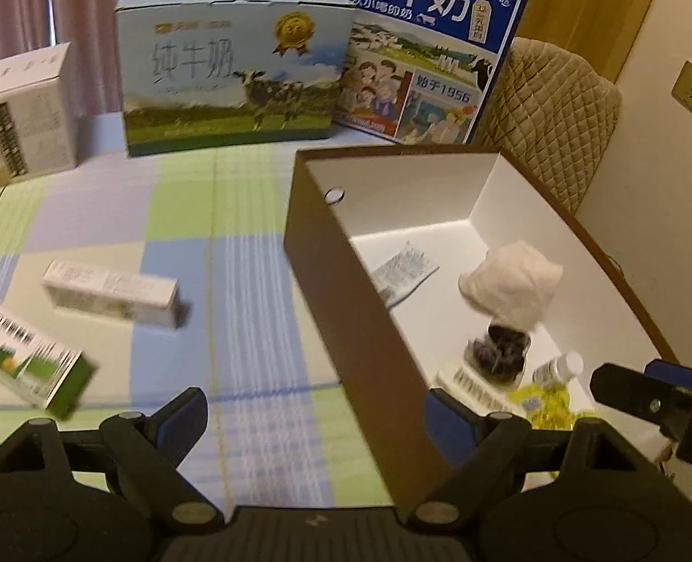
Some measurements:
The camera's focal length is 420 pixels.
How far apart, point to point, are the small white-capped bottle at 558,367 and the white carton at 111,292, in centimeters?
Estimated: 39.1 centimeters.

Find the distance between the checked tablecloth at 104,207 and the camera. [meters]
It's roughly 0.400 meters from the lens.

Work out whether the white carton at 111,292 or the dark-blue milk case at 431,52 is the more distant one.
The dark-blue milk case, it's more distant.

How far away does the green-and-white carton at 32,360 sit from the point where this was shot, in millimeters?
Looks like 248 millimeters.

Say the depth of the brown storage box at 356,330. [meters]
About 0.285 meters from the camera.

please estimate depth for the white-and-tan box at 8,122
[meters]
0.328 meters or so.

